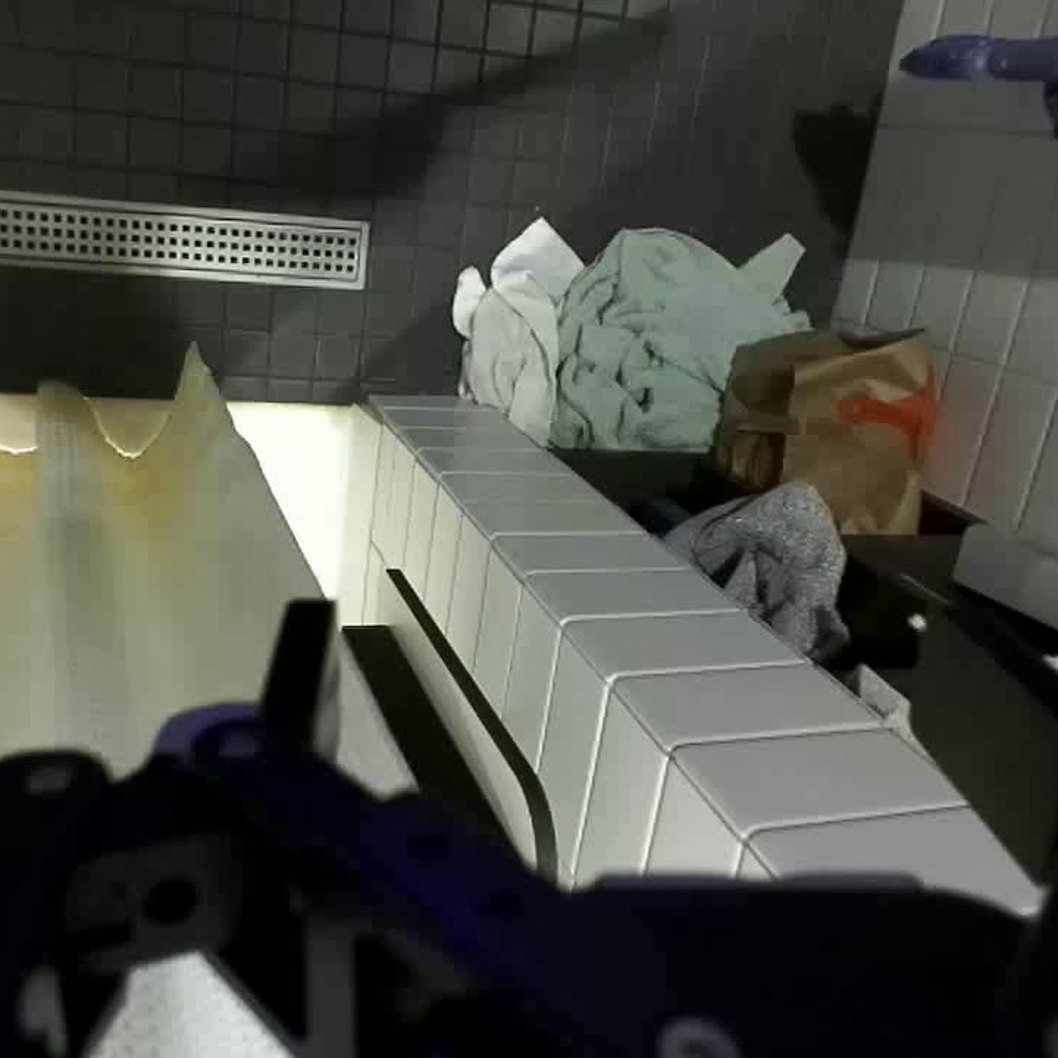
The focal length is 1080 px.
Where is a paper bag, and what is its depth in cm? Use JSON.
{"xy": [825, 423], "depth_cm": 112.7}
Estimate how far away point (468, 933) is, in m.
0.081
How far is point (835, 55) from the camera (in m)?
1.284
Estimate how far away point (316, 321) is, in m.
1.228
